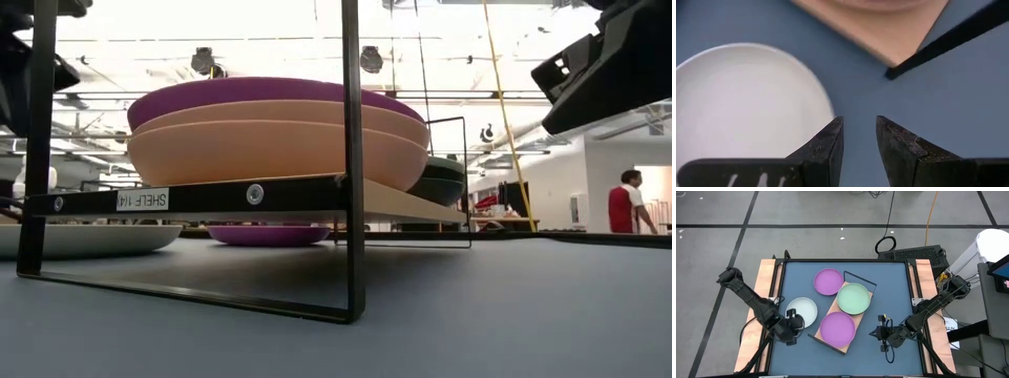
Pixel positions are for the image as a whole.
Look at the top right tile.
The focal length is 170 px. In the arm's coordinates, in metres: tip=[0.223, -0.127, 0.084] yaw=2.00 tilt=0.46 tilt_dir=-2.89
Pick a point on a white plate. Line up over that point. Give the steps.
White plate: at (744, 104)
Spot straight below the gripper: (845, 119)
Offset right in the image ~ -0.120 m
Offset up in the image ~ 0.016 m
Image right, in the arm's axes = (cos(yaw), sin(yaw)) = (cos(2.00), sin(2.00)) = (-0.416, 0.909)
Image up, in the arm's axes = (-sin(yaw), cos(yaw)) = (-0.909, -0.416)
Move = offset right * image right + offset up * image up = -0.120 * (-0.416, 0.909) + 0.016 * (-0.909, -0.416) = (0.035, -0.116) m
Goal = tip + move = (0.223, -0.127) + (0.035, -0.116) = (0.258, -0.243) m
Distance to move = sqrt(0.035**2 + (-0.116)**2) = 0.121 m
Lined up already (within 0.02 m)? 0.121 >= 0.02, so no
